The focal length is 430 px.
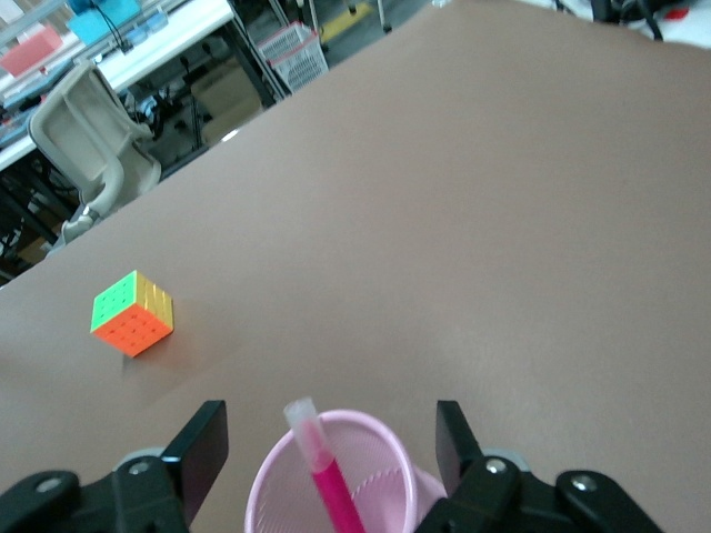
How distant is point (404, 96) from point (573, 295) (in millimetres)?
395

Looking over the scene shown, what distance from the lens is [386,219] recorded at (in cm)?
45.6

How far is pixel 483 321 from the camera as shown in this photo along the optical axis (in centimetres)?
33.5

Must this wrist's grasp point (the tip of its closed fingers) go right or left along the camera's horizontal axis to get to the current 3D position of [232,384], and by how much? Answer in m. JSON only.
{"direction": "left", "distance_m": 0.108}

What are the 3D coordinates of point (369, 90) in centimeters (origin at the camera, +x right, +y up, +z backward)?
(1.7, 27.4, -65.1)

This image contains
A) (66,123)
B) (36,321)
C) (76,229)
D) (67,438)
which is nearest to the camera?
(67,438)

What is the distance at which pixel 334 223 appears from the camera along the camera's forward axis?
488 millimetres

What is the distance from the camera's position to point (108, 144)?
144.0 centimetres

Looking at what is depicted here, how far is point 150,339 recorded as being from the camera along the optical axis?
489 millimetres

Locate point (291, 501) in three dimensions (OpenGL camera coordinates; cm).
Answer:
(-3.8, -13.1, -24.4)

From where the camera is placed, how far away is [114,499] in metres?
0.099

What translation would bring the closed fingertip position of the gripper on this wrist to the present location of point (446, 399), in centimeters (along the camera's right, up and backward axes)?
(7.3, -3.0, -14.6)

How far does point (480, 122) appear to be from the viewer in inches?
19.21

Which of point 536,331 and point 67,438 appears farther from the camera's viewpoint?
point 67,438

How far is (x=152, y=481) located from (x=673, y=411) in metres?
0.275

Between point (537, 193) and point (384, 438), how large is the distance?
276 mm

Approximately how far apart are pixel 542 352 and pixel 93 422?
0.452 meters

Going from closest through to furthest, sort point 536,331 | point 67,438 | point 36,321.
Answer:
point 536,331 → point 67,438 → point 36,321

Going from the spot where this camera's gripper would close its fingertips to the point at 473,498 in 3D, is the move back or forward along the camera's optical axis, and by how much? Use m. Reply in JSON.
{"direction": "back", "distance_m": 0.071}

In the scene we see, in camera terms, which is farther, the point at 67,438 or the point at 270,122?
the point at 270,122

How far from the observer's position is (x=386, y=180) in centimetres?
49.7

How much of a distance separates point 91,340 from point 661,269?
625 mm

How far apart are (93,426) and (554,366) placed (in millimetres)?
455

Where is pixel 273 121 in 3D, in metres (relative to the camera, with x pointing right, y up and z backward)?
(-0.144, 0.255, -0.731)

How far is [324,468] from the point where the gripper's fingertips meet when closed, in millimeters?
71

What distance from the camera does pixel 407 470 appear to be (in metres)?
0.200

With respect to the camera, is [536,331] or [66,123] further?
[66,123]
